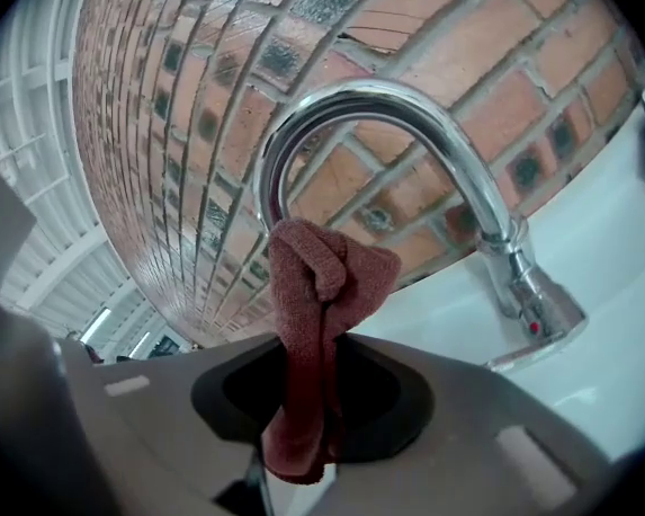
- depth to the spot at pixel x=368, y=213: 0.183 m
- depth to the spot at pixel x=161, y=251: 0.475 m
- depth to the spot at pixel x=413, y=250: 0.194 m
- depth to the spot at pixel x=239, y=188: 0.212 m
